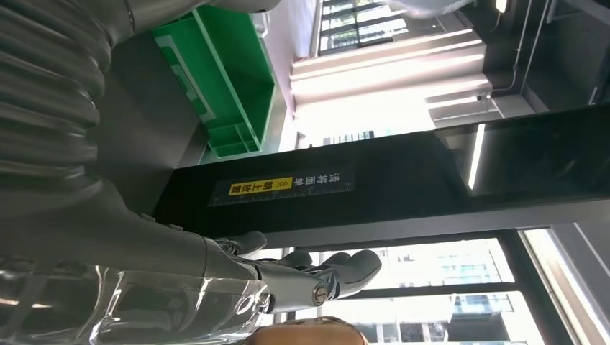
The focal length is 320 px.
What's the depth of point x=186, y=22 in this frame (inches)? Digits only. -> 18.9
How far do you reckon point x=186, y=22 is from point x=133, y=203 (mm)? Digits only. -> 278
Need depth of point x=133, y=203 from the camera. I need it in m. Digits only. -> 0.416
